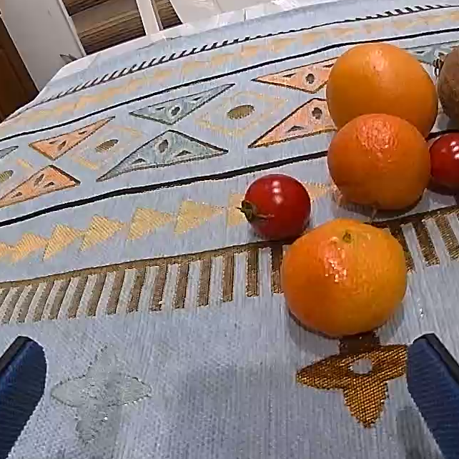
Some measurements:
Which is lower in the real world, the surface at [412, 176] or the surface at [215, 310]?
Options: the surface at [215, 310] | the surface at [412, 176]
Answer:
the surface at [215, 310]
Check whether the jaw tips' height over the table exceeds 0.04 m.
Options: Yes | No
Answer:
No
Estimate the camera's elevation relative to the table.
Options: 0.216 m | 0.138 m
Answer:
0.138 m
